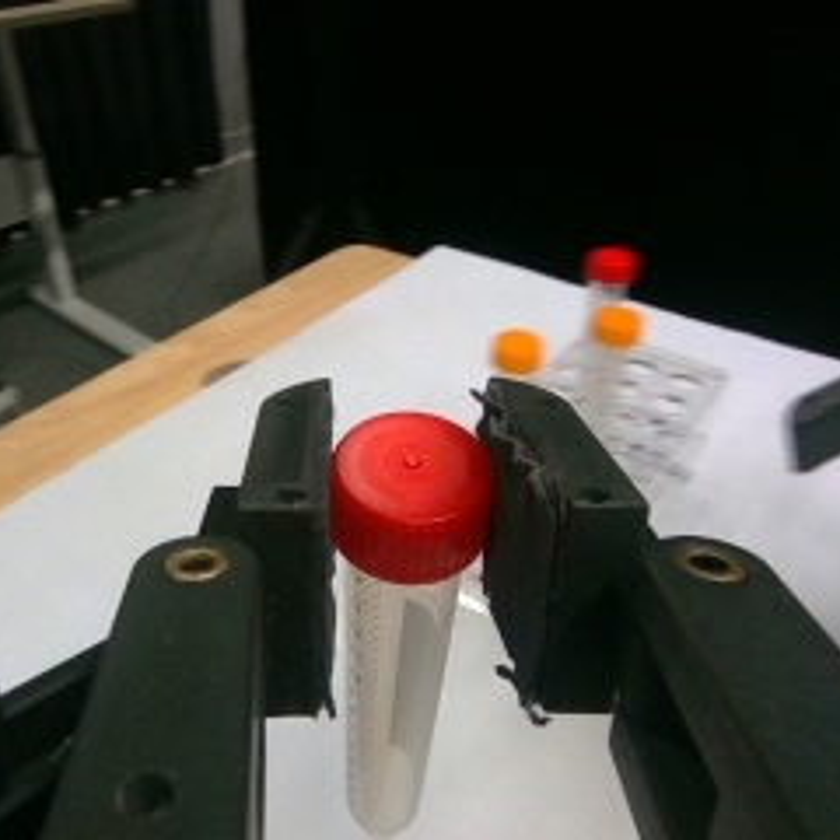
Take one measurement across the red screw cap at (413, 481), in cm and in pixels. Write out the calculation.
Real size: about 2.1 cm
Opposite edges: (413, 414), (413, 582)
Size in pixels = 582 - 414 = 168 px
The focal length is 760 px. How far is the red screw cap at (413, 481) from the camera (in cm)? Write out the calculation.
Depth = focal length * real size / size in pixels = 760 * 2.1 / 168 = 9.5 cm
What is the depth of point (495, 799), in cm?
28.6
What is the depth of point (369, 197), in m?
1.514
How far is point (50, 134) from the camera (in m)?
2.171
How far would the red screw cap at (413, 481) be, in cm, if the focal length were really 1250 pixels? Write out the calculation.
Depth = focal length * real size / size in pixels = 1250 * 2.1 / 168 = 15.6 cm
